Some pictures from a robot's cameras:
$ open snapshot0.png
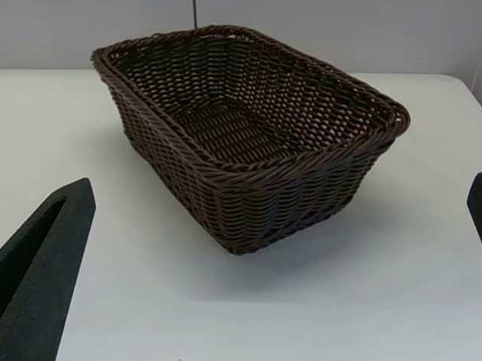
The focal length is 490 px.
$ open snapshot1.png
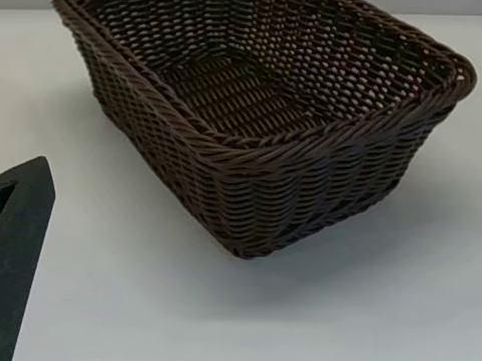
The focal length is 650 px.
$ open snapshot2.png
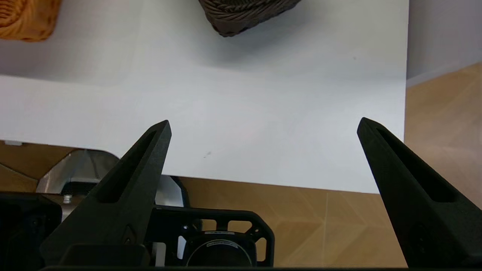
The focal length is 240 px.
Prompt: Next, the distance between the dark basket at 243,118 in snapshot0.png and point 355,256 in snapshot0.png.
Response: 0.244 m.

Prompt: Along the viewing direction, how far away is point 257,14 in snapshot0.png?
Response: 0.649 m.

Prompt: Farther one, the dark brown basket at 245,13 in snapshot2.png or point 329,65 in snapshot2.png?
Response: Point 329,65 in snapshot2.png.

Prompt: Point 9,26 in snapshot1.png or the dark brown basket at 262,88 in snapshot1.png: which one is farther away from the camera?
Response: Point 9,26 in snapshot1.png.

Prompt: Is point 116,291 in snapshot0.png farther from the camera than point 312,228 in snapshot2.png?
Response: No.

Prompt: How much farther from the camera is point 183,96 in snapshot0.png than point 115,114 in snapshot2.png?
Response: 0.240 m.

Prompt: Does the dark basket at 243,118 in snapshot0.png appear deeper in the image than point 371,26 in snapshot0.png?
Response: No.

